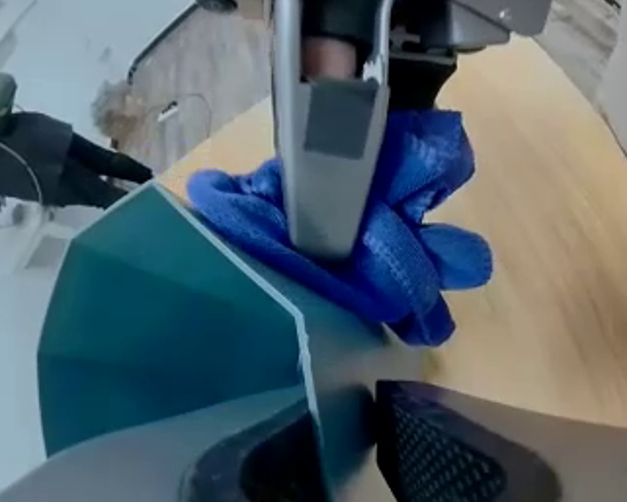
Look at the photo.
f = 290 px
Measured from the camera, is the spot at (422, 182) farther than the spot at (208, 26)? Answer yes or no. no
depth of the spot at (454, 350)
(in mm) Close to 308 millimetres.
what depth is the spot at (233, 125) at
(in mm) Roughly 579 millimetres from the viewpoint.
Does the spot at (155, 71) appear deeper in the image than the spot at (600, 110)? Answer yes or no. yes
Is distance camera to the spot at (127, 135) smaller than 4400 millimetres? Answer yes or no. yes
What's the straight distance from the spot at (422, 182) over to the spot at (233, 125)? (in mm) Roughly 561 millimetres.
